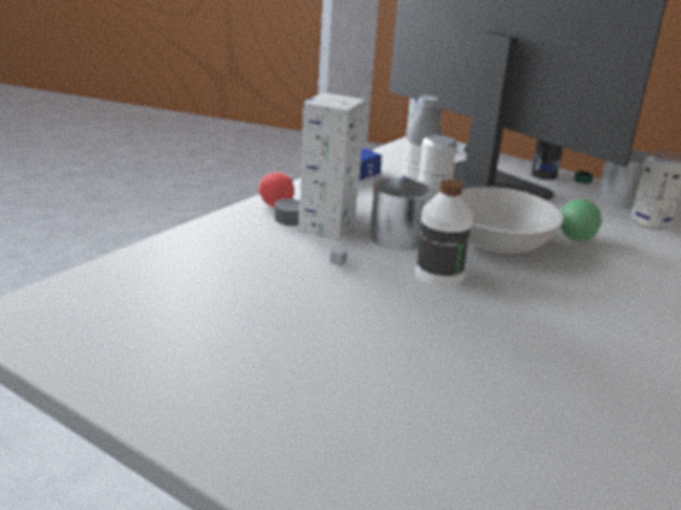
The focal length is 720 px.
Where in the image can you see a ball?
(581, 220)

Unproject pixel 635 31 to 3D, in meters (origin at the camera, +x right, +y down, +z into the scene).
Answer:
(0.436, -0.329, 1.035)

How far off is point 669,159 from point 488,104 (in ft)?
1.027

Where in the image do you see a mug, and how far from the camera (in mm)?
[398,213], 1037 mm

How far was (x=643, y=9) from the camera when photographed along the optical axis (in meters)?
1.017

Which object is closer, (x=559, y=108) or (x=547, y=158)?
(x=559, y=108)

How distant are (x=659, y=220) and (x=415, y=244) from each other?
44.4 cm

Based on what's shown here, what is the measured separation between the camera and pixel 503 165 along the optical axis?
1455mm

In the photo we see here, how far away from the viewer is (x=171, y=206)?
9.545ft

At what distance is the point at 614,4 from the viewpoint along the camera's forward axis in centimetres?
104.8

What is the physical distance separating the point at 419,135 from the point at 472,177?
18.8 centimetres

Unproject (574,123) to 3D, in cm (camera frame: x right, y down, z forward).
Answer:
(38.1, -21.4, 114.9)

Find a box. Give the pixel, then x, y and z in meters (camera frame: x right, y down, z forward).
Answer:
(330, 165), at (-0.013, -0.129, 1.032)

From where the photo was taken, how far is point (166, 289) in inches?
36.14

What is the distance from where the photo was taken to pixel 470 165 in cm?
130.0

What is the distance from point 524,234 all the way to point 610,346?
0.702 feet

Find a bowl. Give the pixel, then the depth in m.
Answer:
(510,218), 1.154 m

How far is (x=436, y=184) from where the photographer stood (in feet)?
3.695

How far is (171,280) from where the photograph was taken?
36.95 inches

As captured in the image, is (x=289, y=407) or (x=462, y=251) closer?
(x=289, y=407)
